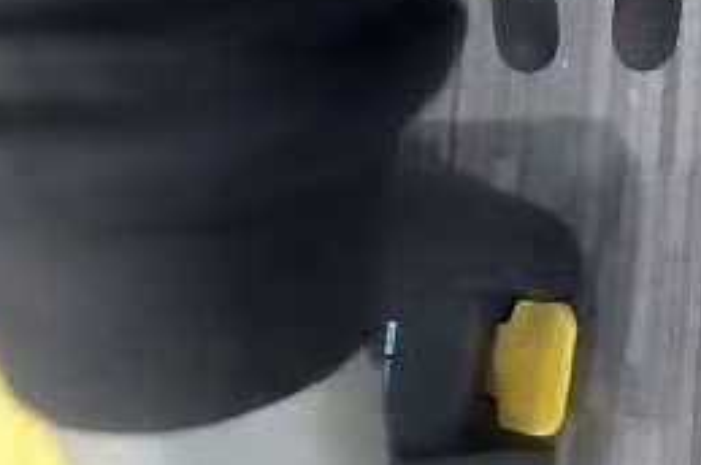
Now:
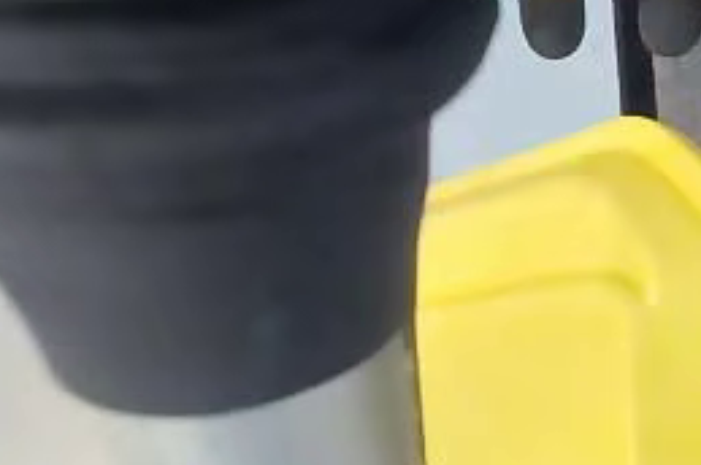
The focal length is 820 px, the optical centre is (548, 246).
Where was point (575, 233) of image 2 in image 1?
hidden
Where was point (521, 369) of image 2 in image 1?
hidden
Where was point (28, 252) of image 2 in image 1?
on the gripper
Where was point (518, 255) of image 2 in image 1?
hidden
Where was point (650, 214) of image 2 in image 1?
hidden
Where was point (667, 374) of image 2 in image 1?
hidden
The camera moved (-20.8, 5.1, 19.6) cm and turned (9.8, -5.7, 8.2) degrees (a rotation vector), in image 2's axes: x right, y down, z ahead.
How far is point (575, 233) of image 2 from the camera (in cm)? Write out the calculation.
Match in image 1: hidden, so can't triangulate
Depth by eye ≈ 32.0 cm
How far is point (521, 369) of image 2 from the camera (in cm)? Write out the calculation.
Match in image 1: hidden, so can't triangulate
Depth by eye ≈ 32.5 cm
